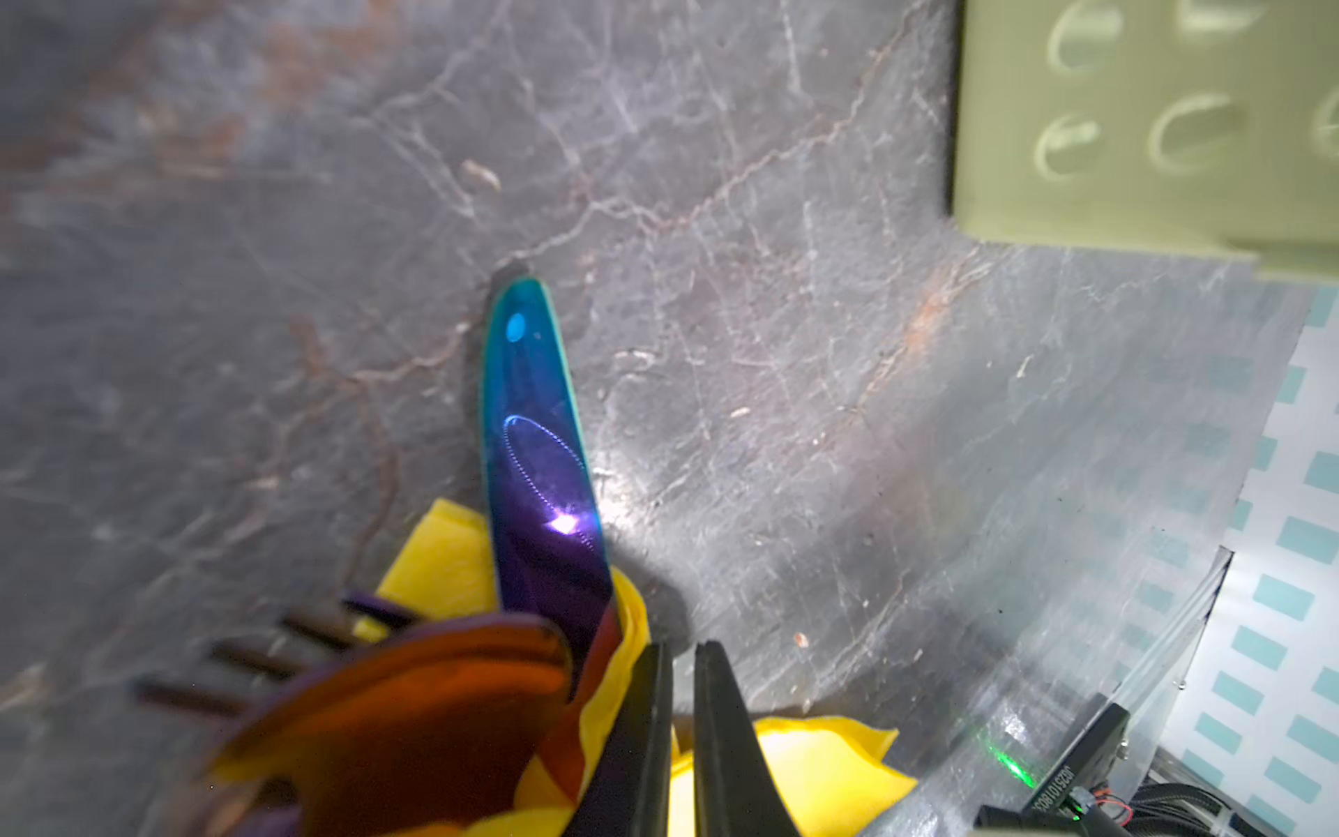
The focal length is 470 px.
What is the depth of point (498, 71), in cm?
5.7
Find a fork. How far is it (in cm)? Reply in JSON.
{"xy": [240, 659], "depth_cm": 6.0}
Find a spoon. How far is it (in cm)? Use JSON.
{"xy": [405, 710], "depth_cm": 6.9}
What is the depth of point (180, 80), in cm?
4.4
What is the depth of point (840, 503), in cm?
11.5
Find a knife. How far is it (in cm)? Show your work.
Pixel: (539, 448)
Edge pixels: (512, 283), (560, 627)
Size in the image = √((560 − 512)² + (627 − 283)²) = 347 px
True size ≈ 5.2 cm
Distance = focal length × true size / size in the image = 470 × 5.2 / 347 = 7.0 cm
